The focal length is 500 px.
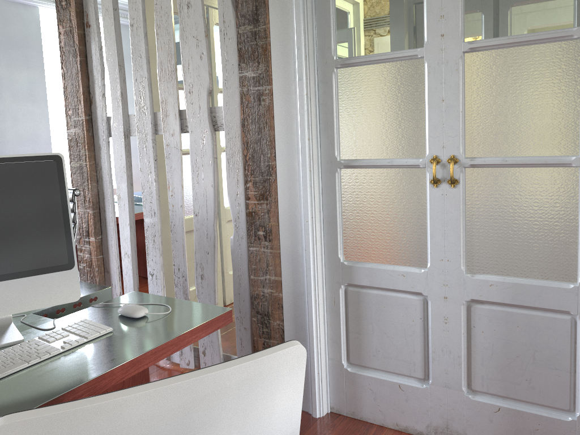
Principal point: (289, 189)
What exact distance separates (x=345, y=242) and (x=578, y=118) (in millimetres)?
973

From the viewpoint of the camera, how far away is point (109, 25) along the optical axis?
8.93 ft

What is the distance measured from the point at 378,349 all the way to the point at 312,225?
59 centimetres

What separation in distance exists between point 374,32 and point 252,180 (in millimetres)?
824

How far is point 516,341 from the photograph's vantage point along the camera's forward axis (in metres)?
1.81

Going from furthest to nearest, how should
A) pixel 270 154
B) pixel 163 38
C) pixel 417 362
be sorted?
pixel 163 38 → pixel 270 154 → pixel 417 362

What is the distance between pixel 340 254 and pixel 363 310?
25 cm

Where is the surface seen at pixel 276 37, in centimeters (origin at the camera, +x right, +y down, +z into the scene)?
(-6, -65, 213)

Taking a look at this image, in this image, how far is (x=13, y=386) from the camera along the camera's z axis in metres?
1.06

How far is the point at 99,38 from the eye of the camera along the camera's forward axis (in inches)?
109

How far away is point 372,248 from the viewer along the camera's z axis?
2.07 metres

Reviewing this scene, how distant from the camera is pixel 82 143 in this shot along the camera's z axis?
288 cm

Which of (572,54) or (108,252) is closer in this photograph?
(572,54)

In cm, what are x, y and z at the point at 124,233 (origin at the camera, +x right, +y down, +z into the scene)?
(-94, 25, 284)

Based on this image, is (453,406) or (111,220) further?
(111,220)

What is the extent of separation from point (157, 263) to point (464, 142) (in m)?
1.73

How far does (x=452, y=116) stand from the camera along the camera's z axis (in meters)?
1.83

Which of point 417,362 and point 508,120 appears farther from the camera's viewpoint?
point 417,362

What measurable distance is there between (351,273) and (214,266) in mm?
749

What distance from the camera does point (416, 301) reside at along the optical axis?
199 cm

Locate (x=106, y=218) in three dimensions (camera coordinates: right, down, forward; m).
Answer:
(-1.06, 0.17, 2.91)

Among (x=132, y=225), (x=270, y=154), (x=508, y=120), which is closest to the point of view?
(x=508, y=120)

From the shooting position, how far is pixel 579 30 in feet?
5.23
